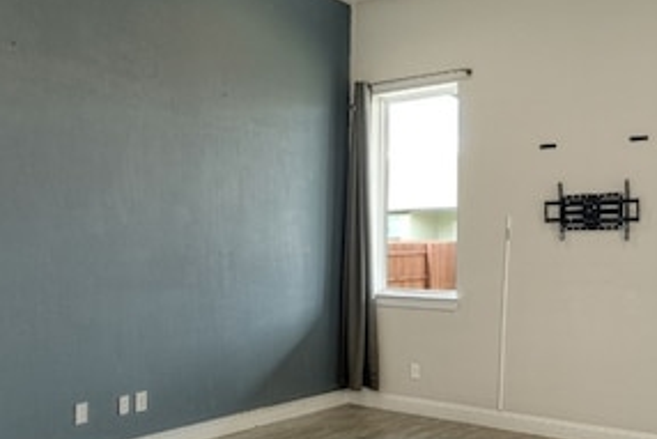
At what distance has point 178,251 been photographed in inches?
186

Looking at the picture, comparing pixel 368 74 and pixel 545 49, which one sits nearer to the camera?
pixel 545 49

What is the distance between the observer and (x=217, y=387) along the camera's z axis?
493 centimetres

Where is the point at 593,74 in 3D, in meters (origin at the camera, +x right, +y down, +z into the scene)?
(1.84, -0.99, 4.87)

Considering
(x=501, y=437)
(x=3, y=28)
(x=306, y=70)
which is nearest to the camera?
(x=3, y=28)

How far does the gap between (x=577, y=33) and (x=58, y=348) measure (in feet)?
13.1

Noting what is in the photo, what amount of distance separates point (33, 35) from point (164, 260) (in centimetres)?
154

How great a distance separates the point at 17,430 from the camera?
12.5 ft

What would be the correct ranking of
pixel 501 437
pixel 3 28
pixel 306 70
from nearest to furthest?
pixel 3 28 < pixel 501 437 < pixel 306 70

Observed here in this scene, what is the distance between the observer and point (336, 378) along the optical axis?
5993 mm

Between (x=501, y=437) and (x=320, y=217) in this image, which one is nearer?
(x=501, y=437)

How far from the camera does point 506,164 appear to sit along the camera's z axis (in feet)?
17.3

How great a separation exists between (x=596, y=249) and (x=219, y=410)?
2.86 m

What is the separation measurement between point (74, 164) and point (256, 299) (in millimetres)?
1725

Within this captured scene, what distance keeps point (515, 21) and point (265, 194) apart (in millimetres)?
2269

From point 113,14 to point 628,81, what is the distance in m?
3.35

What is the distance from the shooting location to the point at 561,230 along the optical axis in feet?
16.3

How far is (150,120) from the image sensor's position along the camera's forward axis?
15.1ft

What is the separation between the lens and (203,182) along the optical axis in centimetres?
492

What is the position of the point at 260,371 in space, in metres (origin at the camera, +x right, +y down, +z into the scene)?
(-0.51, 1.16, 5.28)

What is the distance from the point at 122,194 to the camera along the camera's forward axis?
4.41m

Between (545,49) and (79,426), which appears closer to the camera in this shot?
(79,426)

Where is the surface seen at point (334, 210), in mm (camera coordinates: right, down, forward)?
(55, -67, 6005)
